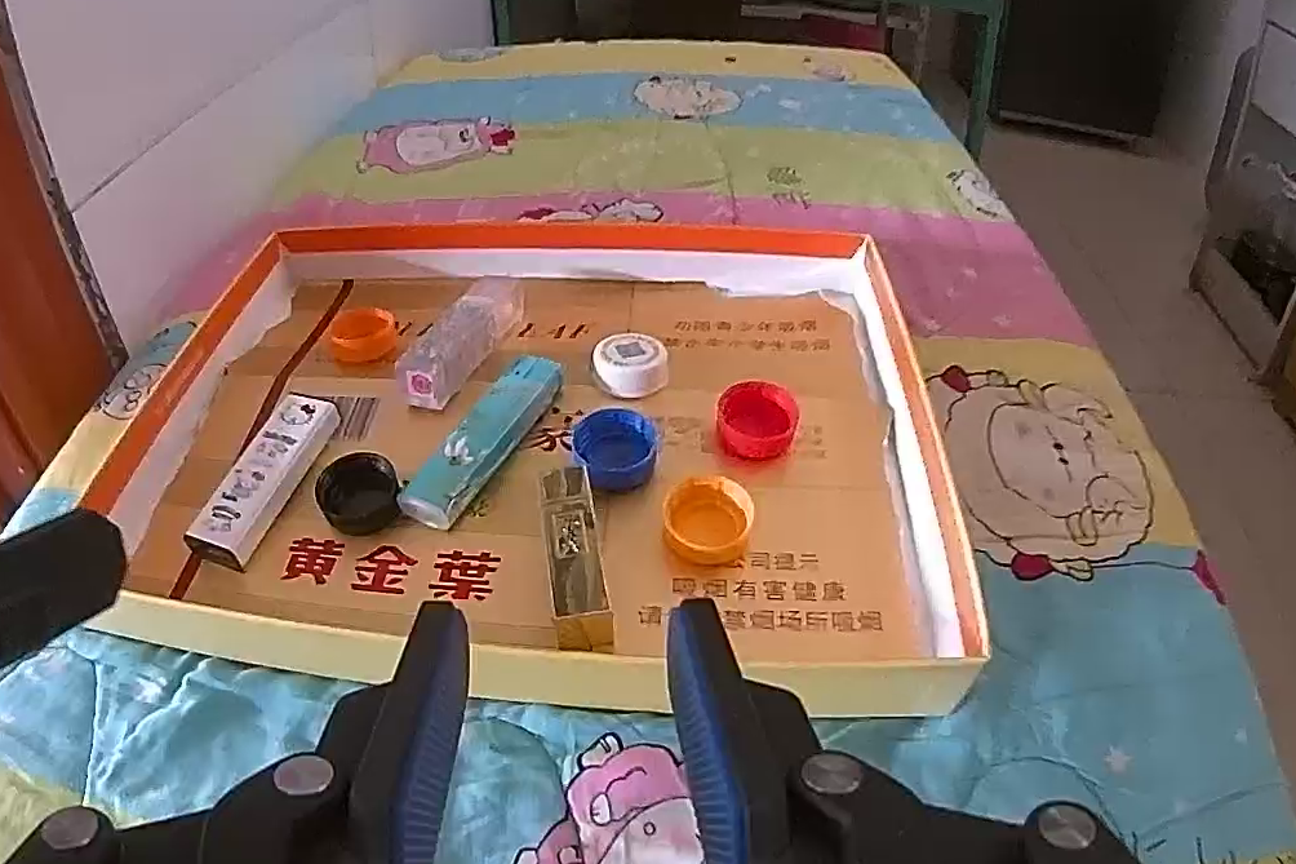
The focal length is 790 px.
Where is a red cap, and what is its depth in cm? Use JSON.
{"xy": [758, 416], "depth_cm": 29.8}
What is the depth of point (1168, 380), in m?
1.097
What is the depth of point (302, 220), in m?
0.466
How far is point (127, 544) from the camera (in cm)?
26.8
